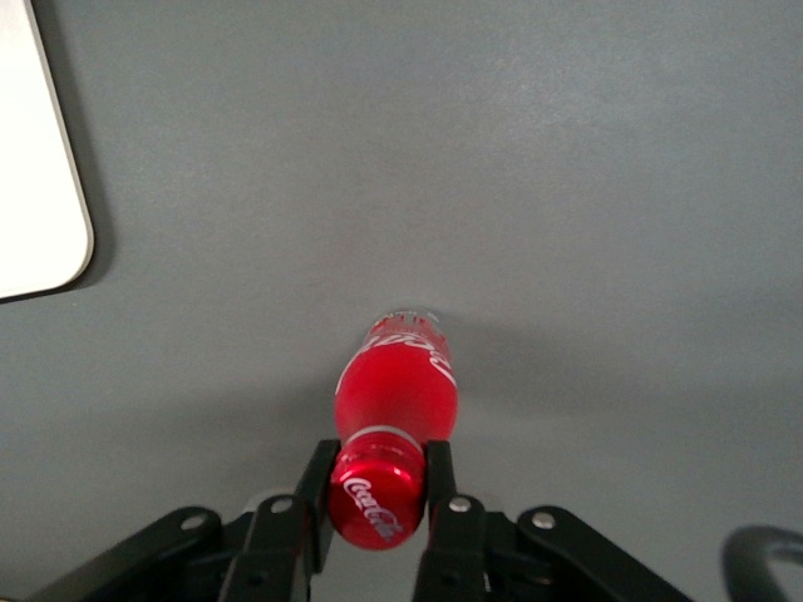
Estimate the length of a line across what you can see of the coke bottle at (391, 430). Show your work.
Actual span ≈ 3.9 cm
Edges: (336, 428), (449, 434)
Span in pixels = sqrt((449 - 336)^2 + (434 - 428)^2) = 113 px
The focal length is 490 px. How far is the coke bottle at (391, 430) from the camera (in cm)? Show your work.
Distance = focal length * actual span / span in pixels = 490 * 3.9 / 113 = 16.9 cm
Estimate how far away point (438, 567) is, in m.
0.081
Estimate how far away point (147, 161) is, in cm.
29.5
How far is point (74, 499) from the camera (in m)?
0.328
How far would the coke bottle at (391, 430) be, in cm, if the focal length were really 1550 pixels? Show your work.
Distance = focal length * actual span / span in pixels = 1550 * 3.9 / 113 = 53.5 cm
